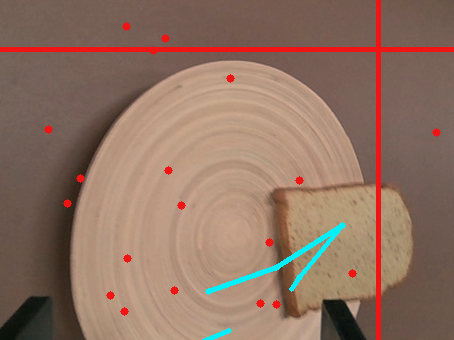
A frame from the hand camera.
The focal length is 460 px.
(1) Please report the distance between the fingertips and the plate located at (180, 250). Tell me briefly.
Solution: About 0.204 m.
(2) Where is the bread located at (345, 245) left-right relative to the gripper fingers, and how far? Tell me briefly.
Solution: 0.130 m right or so.
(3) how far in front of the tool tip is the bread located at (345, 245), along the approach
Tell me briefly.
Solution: 0.258 m or so.
